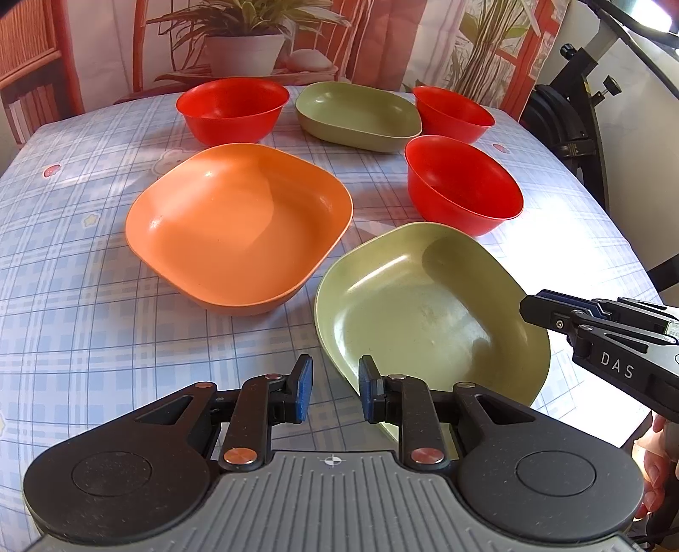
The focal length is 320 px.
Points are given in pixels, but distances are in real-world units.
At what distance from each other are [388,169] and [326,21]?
37.8 centimetres

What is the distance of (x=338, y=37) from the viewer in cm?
46.2

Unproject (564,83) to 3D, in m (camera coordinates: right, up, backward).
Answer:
(0.664, 0.583, -0.579)

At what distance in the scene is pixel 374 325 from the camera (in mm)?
196

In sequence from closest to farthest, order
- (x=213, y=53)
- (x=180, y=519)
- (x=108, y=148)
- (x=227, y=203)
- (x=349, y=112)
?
(x=180, y=519), (x=227, y=203), (x=108, y=148), (x=349, y=112), (x=213, y=53)

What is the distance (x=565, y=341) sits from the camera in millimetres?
231

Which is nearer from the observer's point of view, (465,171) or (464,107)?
(465,171)

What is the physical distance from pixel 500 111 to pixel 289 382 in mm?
718

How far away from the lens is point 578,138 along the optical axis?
1.958 feet

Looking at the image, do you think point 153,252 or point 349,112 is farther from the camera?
point 349,112

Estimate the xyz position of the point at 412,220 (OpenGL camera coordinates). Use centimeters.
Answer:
(7.2, 6.0, -27.5)

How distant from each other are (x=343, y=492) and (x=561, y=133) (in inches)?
39.29

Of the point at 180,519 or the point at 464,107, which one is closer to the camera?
the point at 180,519

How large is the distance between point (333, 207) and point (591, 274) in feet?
1.050

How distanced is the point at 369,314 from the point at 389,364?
0.035 metres

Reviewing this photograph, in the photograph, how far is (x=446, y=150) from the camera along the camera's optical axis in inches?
11.19

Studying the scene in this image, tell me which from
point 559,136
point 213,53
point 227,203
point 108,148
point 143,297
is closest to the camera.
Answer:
point 143,297

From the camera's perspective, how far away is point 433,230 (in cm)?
21.8

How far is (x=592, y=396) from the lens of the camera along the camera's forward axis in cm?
20.2

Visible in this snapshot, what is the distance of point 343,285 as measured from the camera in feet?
0.646

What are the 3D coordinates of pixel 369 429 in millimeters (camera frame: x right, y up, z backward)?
(22, -82, -170)

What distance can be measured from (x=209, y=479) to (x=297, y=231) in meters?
0.206

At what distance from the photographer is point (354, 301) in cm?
20.1
